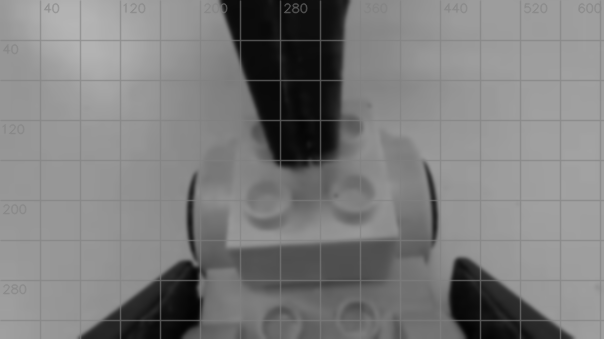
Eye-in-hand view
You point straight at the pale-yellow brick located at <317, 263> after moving 2 mm left and 16 mm up.
